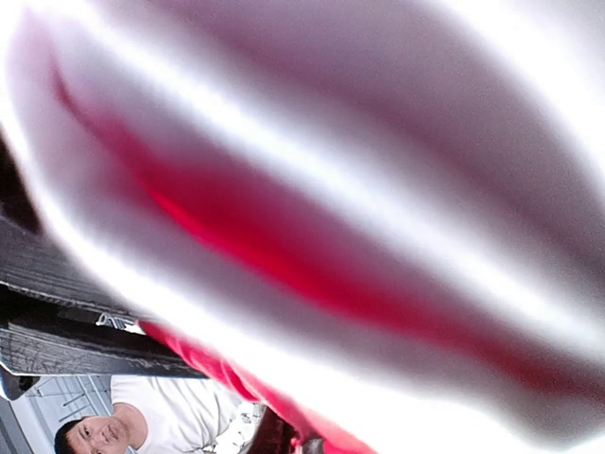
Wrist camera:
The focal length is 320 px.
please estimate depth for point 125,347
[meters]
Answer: About 0.073 m.
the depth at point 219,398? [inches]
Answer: Maybe 36.4 in.
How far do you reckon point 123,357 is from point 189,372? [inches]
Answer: About 0.8 in.
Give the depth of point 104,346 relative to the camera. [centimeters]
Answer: The depth is 7.1 cm.
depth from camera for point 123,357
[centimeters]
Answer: I'd say 7.4 cm.
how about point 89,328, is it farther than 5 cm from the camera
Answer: yes
